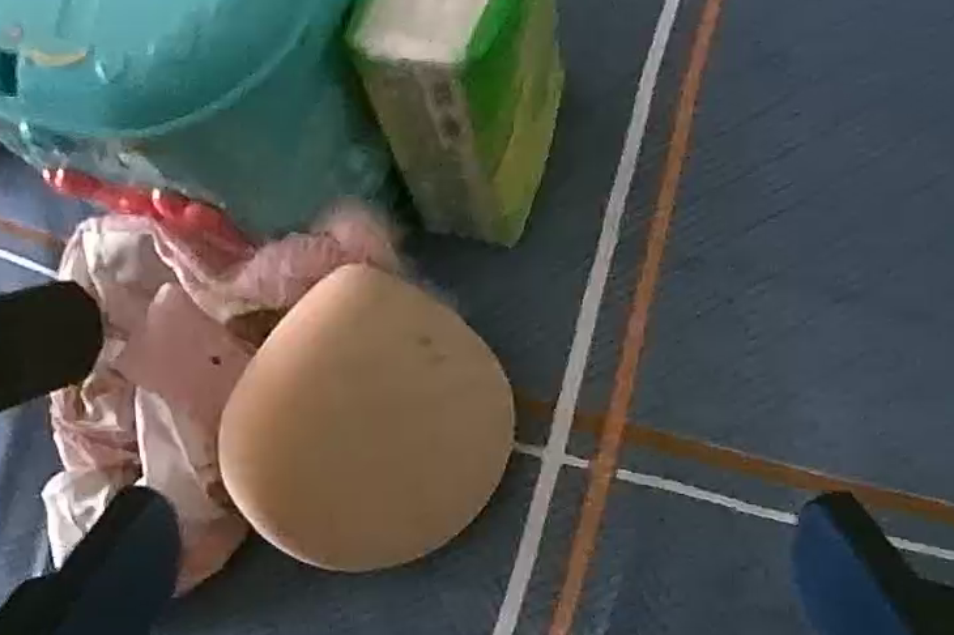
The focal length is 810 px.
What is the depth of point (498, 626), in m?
0.134
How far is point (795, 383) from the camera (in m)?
0.141
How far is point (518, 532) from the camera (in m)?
0.140
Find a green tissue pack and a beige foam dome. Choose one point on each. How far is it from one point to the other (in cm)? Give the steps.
Green tissue pack: pixel (452, 32), depth ≈ 10.9 cm
Beige foam dome: pixel (366, 439), depth ≈ 12.0 cm
Difference in the image plane ≈ 6.1 cm
Depth difference = 12.0 - 10.9 = 1.1 cm
Total distance = sqrt(difference in the image plane^2 + depth difference^2) = sqrt(6.1^2 + 1.1^2) = 6.2 cm
